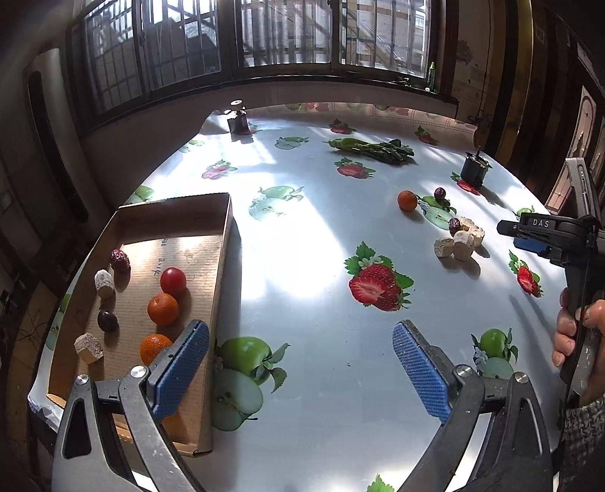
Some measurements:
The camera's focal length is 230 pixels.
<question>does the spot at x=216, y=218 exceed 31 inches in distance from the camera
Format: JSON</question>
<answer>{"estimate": false}</answer>
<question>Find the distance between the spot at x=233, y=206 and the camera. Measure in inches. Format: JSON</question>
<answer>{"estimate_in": 13.4}</answer>
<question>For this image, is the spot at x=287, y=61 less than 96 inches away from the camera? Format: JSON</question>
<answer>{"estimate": true}</answer>
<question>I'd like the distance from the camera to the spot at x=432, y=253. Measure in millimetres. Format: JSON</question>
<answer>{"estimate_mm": 269}</answer>
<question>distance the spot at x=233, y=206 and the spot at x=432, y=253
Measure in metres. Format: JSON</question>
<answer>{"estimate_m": 0.293}</answer>
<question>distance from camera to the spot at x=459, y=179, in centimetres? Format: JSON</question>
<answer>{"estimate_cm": 41.3}</answer>
